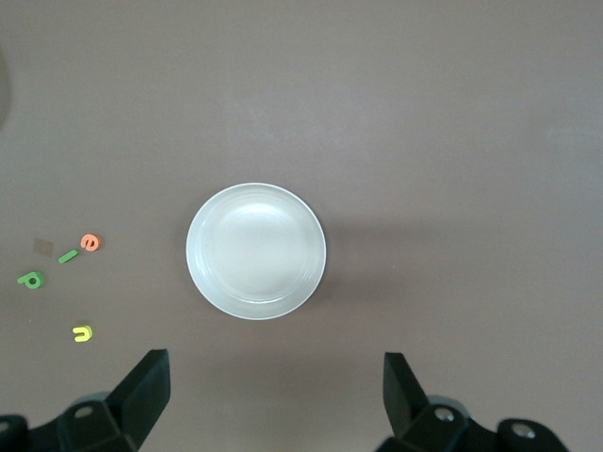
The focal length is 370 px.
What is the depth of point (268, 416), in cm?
57.7
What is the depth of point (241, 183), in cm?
52.5
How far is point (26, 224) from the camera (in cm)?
54.1
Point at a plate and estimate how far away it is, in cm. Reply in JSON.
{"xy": [256, 245], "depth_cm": 53.4}
